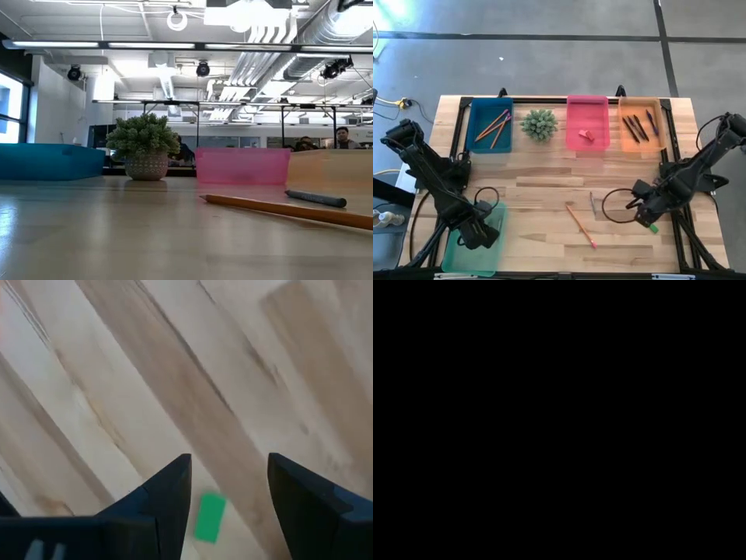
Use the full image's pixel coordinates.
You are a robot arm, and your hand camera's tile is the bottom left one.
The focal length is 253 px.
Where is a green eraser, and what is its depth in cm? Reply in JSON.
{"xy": [209, 516], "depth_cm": 21.3}
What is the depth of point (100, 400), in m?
0.20
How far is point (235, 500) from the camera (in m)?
0.21
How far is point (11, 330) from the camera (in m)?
0.20
